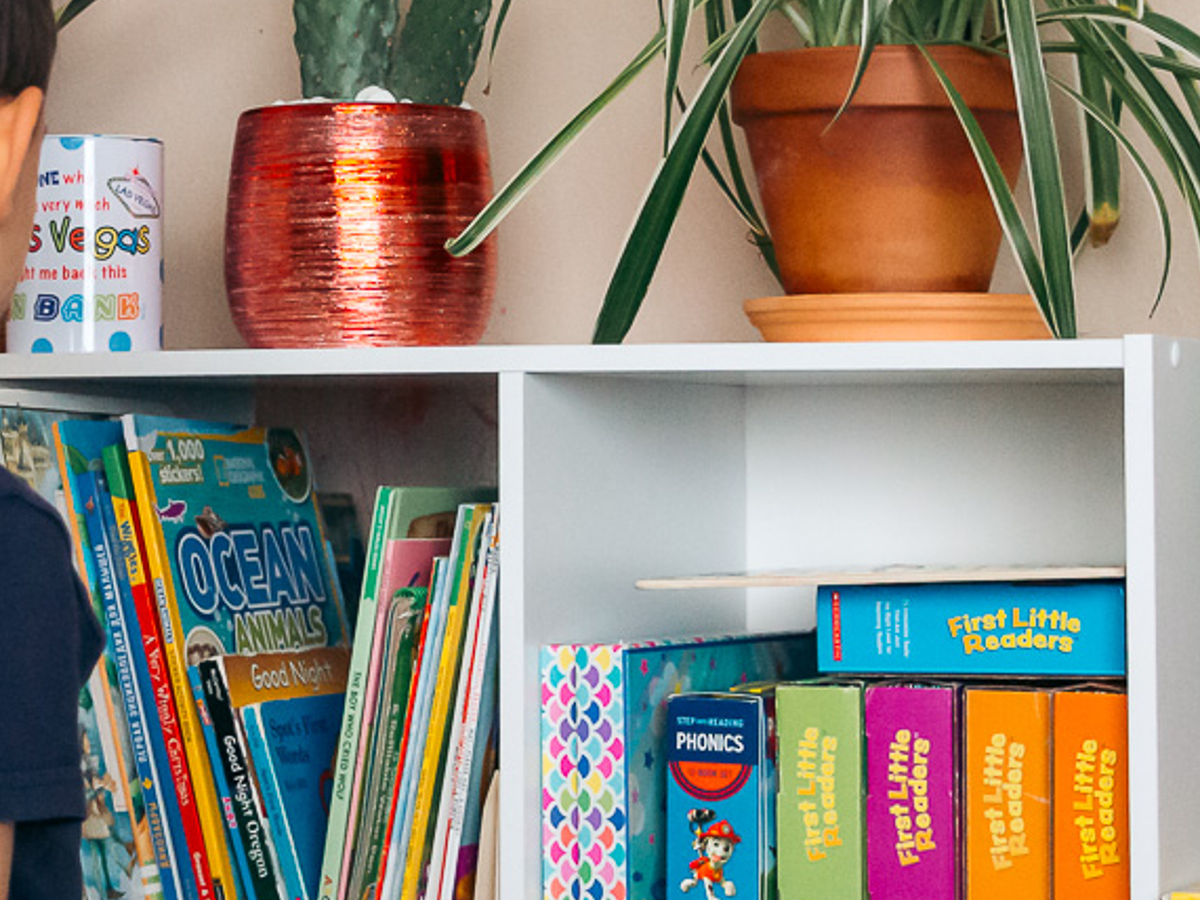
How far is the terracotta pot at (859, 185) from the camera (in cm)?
122.9
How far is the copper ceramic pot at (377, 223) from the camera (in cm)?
137.5
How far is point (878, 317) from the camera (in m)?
1.221
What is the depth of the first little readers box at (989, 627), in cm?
119.7
